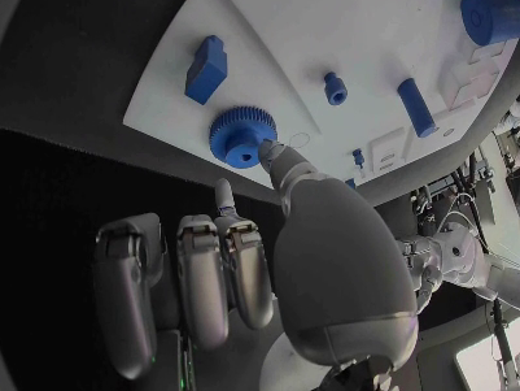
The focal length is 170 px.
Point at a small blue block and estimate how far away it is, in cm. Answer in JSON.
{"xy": [204, 68], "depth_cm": 6.6}
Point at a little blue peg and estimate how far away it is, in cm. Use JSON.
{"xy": [337, 86], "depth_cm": 9.0}
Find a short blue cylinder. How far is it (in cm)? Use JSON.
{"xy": [416, 107], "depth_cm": 9.8}
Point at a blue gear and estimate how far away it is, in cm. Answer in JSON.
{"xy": [241, 135], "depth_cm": 12.9}
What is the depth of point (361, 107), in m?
0.130
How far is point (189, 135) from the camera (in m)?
0.134
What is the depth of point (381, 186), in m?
0.442
